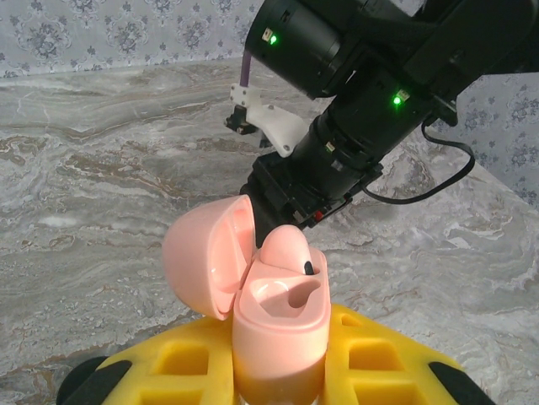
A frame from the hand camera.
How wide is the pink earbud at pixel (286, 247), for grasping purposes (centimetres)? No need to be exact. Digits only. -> 1
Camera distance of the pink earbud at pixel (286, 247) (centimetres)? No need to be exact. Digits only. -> 8
